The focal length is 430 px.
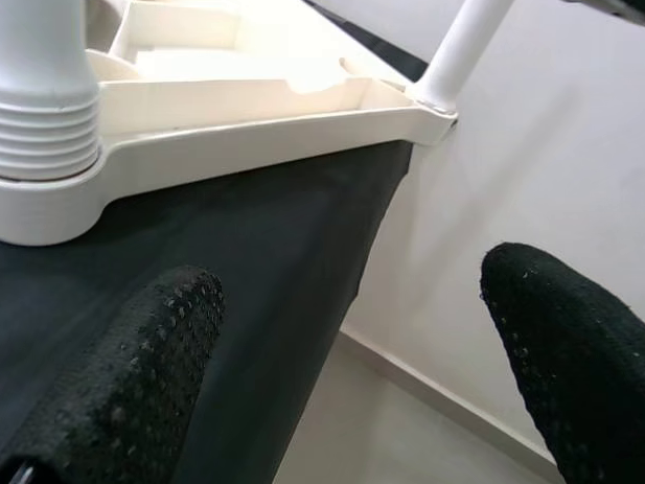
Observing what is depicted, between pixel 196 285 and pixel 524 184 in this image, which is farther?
pixel 524 184

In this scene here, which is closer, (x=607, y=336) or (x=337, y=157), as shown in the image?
(x=607, y=336)

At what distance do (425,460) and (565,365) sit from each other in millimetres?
944

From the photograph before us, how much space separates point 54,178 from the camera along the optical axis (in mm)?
160

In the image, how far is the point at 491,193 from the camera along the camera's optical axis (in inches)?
27.02

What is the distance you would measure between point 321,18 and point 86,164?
1.173 ft

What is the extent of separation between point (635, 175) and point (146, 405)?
735mm

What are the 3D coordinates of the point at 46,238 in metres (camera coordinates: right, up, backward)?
(-0.108, 0.001, -0.168)

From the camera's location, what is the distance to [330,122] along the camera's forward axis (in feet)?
0.96

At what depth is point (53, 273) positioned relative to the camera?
16.3 centimetres

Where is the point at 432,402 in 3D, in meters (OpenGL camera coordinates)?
(0.251, -0.367, -0.968)

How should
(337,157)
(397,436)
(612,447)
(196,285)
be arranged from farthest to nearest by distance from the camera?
1. (397,436)
2. (337,157)
3. (196,285)
4. (612,447)

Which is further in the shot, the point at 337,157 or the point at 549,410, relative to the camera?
the point at 337,157

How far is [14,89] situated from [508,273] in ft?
0.51

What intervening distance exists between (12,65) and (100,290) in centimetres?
8.2

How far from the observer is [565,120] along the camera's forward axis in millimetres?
595

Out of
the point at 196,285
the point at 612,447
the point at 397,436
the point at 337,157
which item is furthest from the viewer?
the point at 397,436

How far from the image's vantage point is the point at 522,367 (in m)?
0.08

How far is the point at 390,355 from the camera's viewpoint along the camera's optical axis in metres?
0.94

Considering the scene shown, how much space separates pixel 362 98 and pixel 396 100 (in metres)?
0.03

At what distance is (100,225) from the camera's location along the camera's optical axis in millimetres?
188

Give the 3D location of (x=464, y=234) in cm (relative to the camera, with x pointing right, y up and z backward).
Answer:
(24.8, 1.3, -73.9)

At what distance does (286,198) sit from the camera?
0.850ft
